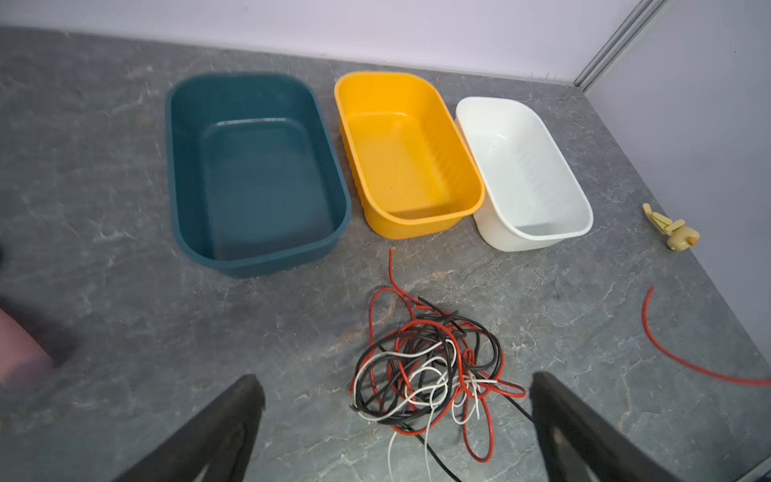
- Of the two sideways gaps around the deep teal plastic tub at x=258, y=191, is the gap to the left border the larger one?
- No
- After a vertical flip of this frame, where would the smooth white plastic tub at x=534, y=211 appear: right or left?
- Right
